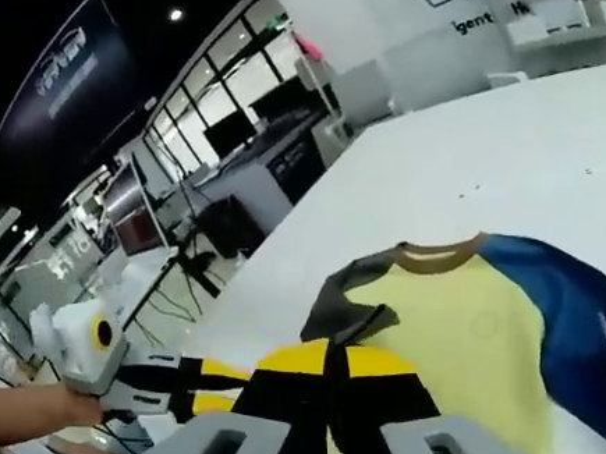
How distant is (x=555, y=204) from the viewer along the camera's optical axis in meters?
0.297

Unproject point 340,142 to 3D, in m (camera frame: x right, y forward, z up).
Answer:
(0.301, 2.309, 0.682)

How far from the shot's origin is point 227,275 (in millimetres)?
2595

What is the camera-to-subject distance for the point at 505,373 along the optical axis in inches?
7.65

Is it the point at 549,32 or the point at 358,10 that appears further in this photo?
the point at 358,10

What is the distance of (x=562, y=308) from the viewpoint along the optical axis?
0.626ft

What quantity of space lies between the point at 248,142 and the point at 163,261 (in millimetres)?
2604

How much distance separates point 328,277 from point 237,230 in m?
2.243

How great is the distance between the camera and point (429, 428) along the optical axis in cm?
5.1

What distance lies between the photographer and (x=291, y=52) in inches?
127.62

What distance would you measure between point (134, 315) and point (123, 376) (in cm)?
39.4

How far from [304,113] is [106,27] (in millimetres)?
2207

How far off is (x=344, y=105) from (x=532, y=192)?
7.707ft

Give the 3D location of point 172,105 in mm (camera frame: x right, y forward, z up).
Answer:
(-2720, 5216, 2416)

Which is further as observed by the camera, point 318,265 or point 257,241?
point 257,241

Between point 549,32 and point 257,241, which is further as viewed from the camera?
point 257,241

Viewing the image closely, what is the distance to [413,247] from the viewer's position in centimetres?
41.7

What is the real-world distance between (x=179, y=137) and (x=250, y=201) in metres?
4.231

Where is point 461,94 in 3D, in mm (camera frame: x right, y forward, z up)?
(803, 1233, 674)

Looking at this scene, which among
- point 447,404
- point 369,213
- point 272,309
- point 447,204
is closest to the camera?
point 447,404

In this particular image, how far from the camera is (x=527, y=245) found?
27.2 centimetres

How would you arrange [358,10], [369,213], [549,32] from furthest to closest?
[358,10] → [549,32] → [369,213]

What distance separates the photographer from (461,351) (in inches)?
9.64
